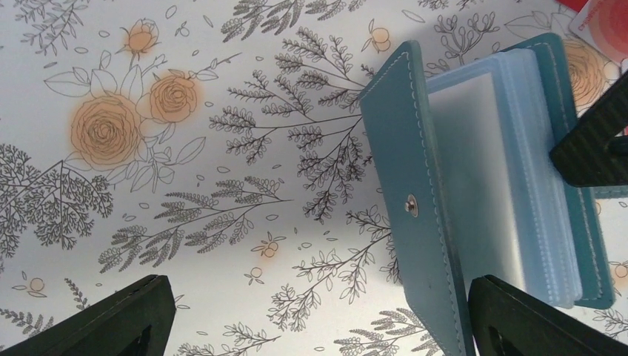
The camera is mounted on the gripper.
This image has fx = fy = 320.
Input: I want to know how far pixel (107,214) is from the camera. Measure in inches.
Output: 6.8
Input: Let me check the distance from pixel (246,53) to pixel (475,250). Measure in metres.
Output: 0.150
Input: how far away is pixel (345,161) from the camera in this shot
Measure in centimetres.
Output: 17.5
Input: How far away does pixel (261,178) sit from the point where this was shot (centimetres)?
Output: 17.4
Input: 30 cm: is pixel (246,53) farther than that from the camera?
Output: No
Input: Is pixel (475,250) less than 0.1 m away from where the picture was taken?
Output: No
